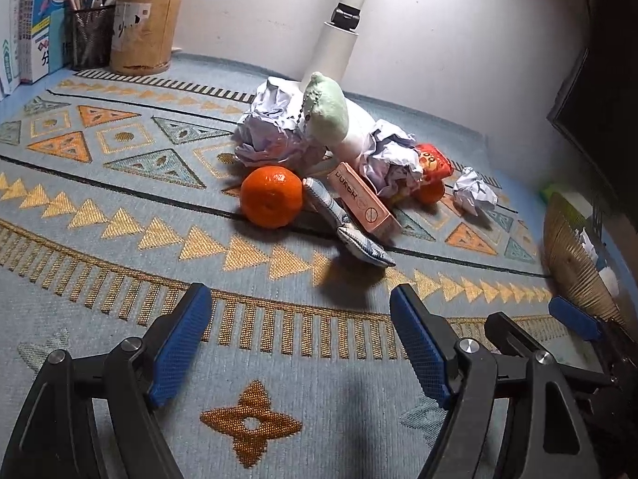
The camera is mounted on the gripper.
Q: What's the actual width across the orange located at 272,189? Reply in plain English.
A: Maybe 3.8 centimetres.
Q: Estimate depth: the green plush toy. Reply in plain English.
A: The green plush toy sits about 17.8 centimetres away.
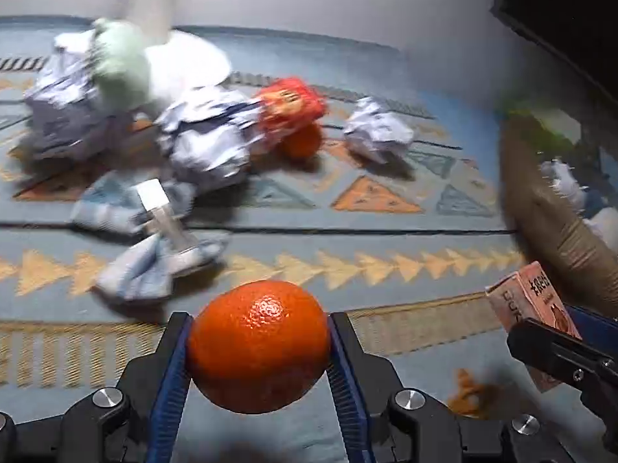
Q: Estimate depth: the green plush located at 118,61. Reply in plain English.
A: The green plush located at 118,61 sits about 18.0 centimetres away.
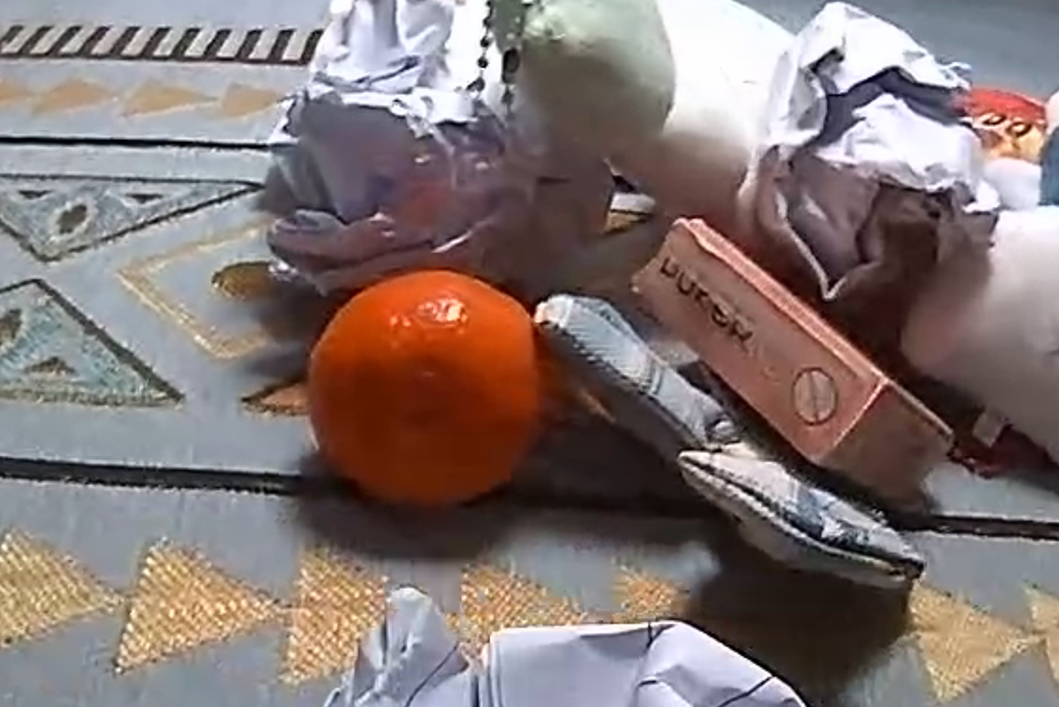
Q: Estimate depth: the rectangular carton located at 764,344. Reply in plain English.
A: The rectangular carton located at 764,344 sits about 20.1 centimetres away.
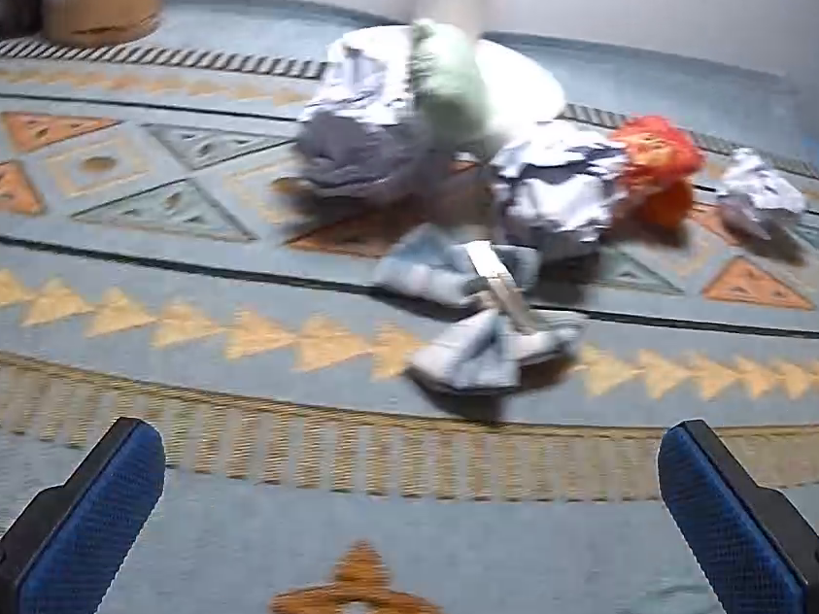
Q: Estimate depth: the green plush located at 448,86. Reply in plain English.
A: The green plush located at 448,86 sits about 22.3 centimetres away.
